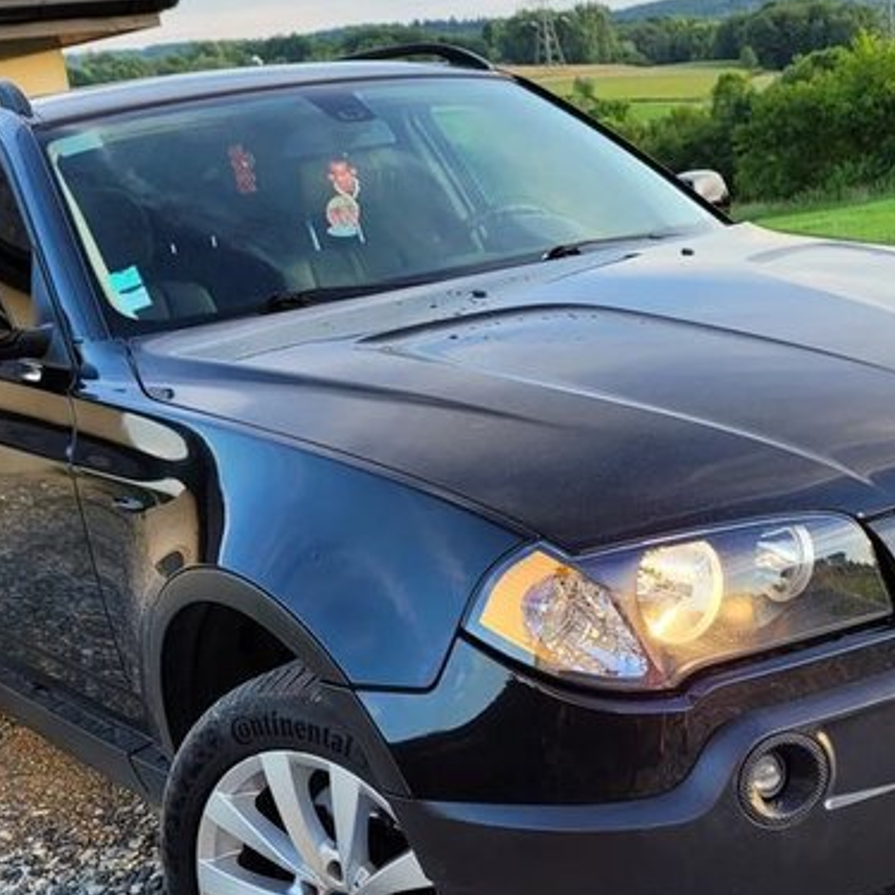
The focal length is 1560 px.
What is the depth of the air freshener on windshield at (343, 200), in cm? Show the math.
Opposite edges: (339, 159), (345, 238)
True span ~ 18.7 cm
Span in pixels = sqrt((345 - 339)**2 + (238 - 159)**2) = 79 px
Depth = focal length * true span / span in pixels = 1560 * 18.7 / 79 = 369.3 cm
